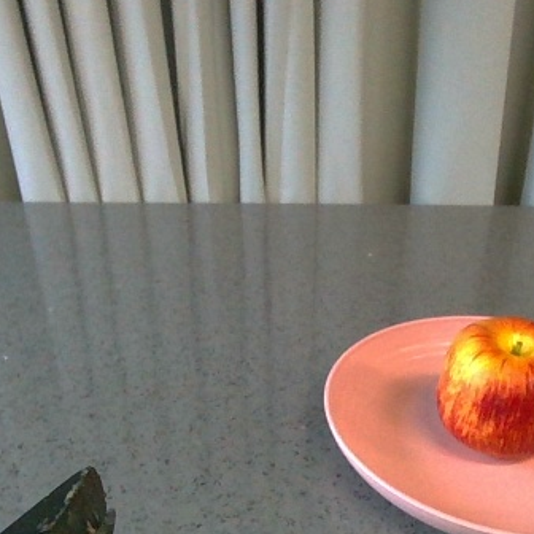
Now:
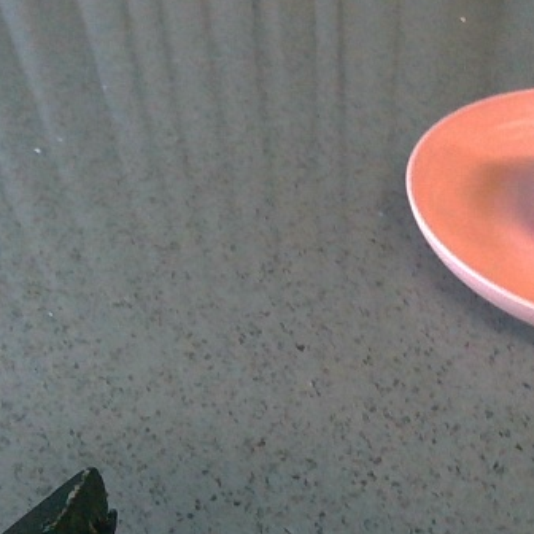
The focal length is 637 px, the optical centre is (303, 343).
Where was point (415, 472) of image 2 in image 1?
out of view
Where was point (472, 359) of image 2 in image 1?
out of view
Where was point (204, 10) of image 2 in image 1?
[145, 242]
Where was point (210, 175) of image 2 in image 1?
[147, 392]
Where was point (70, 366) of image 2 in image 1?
out of view
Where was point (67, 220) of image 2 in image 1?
[8, 435]
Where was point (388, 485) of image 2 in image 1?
out of view
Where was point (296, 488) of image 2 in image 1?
out of view
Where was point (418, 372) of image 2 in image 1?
out of view
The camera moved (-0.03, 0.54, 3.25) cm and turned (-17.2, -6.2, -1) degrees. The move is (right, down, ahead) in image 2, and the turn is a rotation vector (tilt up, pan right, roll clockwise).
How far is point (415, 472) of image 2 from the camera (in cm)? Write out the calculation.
Same point in image 1: out of view, so can't triangulate
Depth ≈ 21.9 cm
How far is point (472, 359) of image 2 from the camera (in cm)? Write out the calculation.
Same point in image 1: out of view, so can't triangulate
Depth ≈ 25.3 cm
